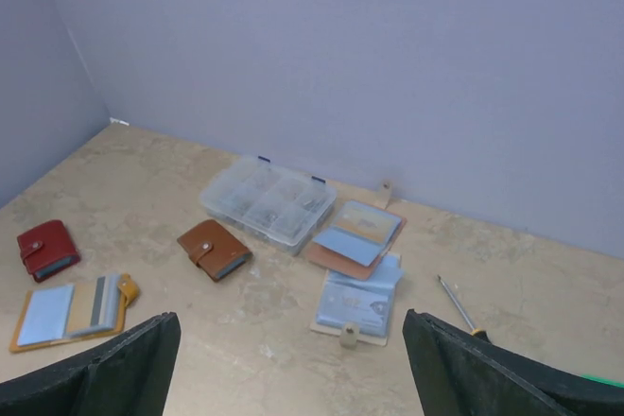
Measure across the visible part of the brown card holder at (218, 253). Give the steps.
Physical size ≈ 7.4 cm
Edges: (196, 265), (229, 232)
Size in the image = √((229 − 196)² + (265 − 232)²) = 47 px
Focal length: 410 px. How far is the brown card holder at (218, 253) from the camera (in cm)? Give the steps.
Distance = focal length × physical size ÷ size in the image = 410 × 7.4 ÷ 47 = 64.6 cm
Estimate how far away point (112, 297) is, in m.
0.609
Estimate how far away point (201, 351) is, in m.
0.558
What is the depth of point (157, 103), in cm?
86.1
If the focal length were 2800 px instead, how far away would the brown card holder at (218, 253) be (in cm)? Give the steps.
Distance = focal length × physical size ÷ size in the image = 2800 × 7.4 ÷ 47 = 440.9 cm
